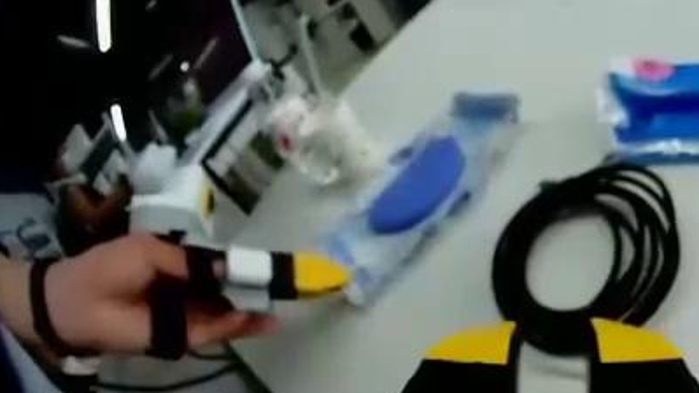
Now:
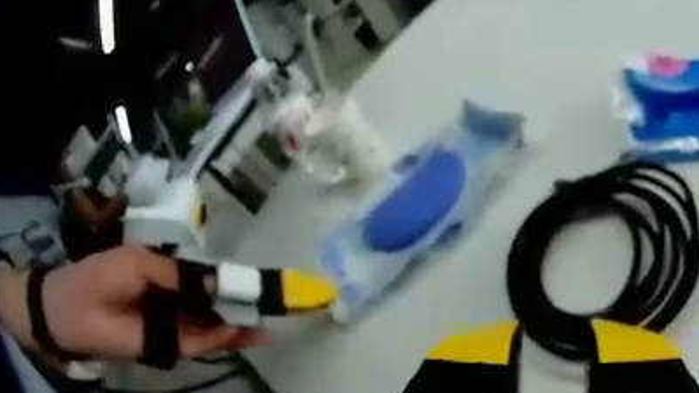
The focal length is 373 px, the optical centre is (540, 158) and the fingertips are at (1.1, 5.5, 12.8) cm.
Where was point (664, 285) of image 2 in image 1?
[643, 281]
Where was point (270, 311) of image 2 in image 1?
[281, 295]
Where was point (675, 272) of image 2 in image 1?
[653, 269]
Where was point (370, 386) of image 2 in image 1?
[368, 384]
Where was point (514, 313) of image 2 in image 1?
[499, 311]
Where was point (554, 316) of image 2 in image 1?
[539, 313]
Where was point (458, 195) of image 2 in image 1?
[458, 177]
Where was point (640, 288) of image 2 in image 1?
[620, 284]
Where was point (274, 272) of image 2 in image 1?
[284, 256]
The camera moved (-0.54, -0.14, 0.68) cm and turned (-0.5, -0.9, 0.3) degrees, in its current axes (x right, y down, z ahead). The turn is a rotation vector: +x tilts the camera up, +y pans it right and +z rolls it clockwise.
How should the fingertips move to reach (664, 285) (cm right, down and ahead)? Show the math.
Same point in image 1: (643, 281)
Lens distortion: too large to triangulate
Depth by eye ≈ 16.6 cm
Right of the camera ≈ 6.0 cm
Down from the camera ≈ 6.1 cm
From the fingertips = (right, down, depth) − fingertips = (6.0, 6.1, 16.6) − (1.1, 5.5, 12.8) = (4.9, 0.6, 3.8) cm
If I closed now, would that point be between the fingertips? no
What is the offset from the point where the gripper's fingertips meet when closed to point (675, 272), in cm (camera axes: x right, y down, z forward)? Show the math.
Same point in image 1: (653, 269)
Lens distortion: too large to triangulate
Depth by eye ≈ 16.8 cm
Right of the camera ≈ 6.6 cm
Down from the camera ≈ 5.6 cm
From the fingertips = (right, down, depth) − fingertips = (6.6, 5.6, 16.8) − (1.1, 5.5, 12.8) = (5.5, 0.1, 4.0) cm
If I closed now, would that point be between the fingertips? no
